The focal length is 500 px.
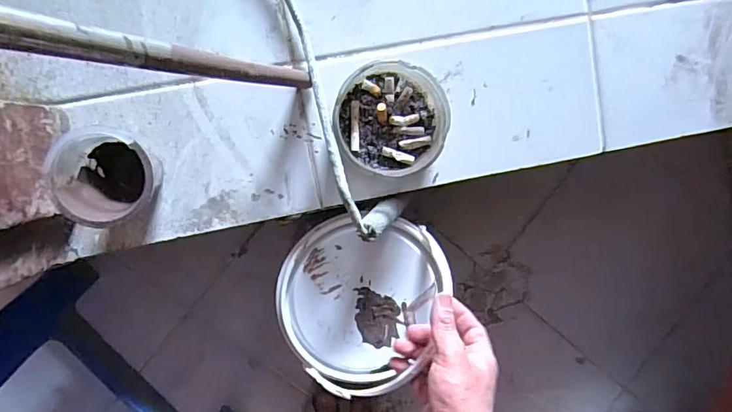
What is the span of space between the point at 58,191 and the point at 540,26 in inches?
18.49

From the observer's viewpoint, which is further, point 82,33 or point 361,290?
point 361,290

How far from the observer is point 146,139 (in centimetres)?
46.1

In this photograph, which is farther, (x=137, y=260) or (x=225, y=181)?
(x=137, y=260)

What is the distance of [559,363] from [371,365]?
40.3 cm

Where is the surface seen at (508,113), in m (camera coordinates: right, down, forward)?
(0.147, -0.096, 0.513)

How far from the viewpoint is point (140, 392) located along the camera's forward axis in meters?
0.591

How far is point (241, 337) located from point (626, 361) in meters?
0.604

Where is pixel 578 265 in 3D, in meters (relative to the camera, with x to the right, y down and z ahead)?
(0.333, 0.093, 0.775)

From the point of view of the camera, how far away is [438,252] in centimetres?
51.6

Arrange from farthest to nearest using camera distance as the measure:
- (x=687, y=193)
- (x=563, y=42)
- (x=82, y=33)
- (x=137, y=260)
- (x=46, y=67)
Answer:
(x=687, y=193) → (x=137, y=260) → (x=563, y=42) → (x=46, y=67) → (x=82, y=33)

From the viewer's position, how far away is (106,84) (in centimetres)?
45.8

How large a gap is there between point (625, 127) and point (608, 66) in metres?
0.069

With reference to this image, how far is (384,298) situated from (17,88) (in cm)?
39.8

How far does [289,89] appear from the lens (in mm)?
474

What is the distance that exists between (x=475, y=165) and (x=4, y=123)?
1.335ft

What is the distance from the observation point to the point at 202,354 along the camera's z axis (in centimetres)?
69.7

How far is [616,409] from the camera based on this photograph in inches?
31.54

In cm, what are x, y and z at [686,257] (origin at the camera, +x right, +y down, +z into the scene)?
(51.1, 8.2, 79.0)

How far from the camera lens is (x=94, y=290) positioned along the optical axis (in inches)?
25.59

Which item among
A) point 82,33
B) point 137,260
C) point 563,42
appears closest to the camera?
point 82,33

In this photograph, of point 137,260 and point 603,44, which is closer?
point 603,44

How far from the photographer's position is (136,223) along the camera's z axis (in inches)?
18.42
